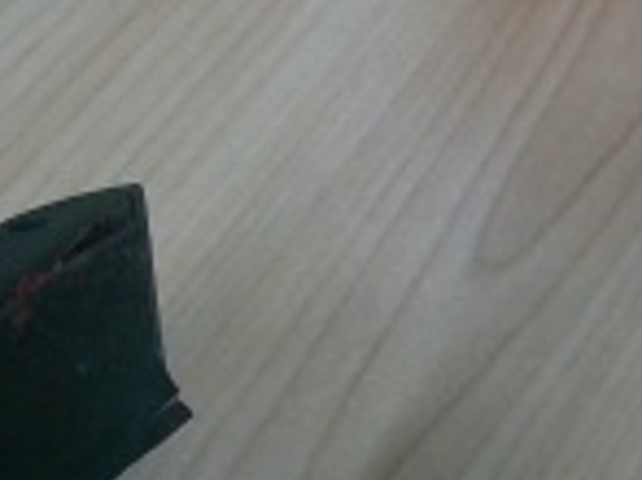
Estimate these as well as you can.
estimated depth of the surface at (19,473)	8 centimeters
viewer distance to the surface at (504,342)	13 centimeters
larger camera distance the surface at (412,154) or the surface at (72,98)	the surface at (72,98)
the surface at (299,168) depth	15 centimeters
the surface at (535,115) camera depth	14 centimeters
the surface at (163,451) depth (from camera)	13 centimeters
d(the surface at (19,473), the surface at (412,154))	8 centimeters
